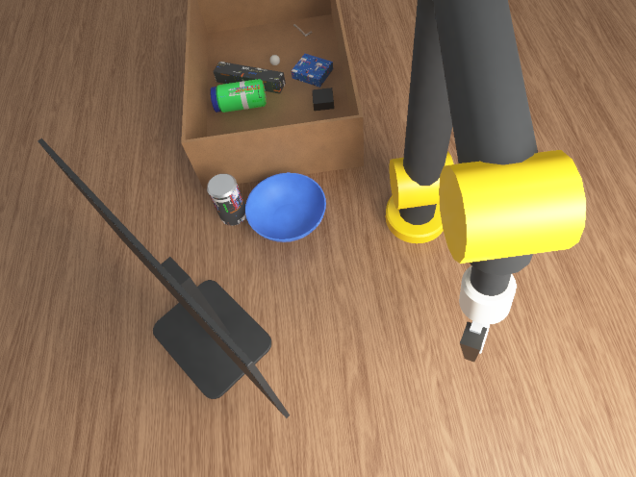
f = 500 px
> How much distance separates the camera from the box at pixel <312, 70>? Tell me briefly.
From the viewpoint of this photo, the box at pixel <312, 70> is 1.36 m away.
> Looking at this photo, what's the depth of the block at pixel <322, 99>? Tell me briefly.
The camera is separated from the block at pixel <322, 99> by 1.31 m.
> depth from camera for the monitor at pixel <185, 329>
Tell me briefly.
The camera sees the monitor at pixel <185, 329> at a depth of 1.04 m.
> Point <527, 63> is how far from the camera? Tell me briefly.
Measured from the camera, point <527, 63> is 1.35 m away.
> Which is the closer of the two, point <38, 72> or point <292, 141>? Tell me briefly.
Between point <38, 72> and point <292, 141>, the one closer to the camera is point <292, 141>.
> How much distance separates the camera from point <211, 290>? Tell me briefly.
The range from the camera to point <211, 290> is 1.08 m.
> Along the viewing direction, how far away is point <190, 180>? Tell me briefly.
The distance between the lens and point <190, 180> is 1.25 m.
> the depth at point <485, 177>? Tell me briefly.
Point <485, 177> appears at a camera distance of 0.48 m.
